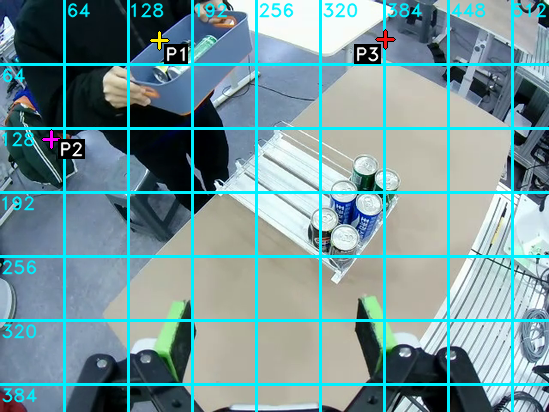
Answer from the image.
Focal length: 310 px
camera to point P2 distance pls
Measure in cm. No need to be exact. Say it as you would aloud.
One hundred seventy-two centimetres
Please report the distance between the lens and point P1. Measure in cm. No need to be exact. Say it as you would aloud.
Sixty-two centimetres
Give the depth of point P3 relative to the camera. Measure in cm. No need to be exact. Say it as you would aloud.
Two hundred fifty-two centimetres
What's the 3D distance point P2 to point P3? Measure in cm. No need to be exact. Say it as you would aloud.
Two hundred ninety-six centimetres
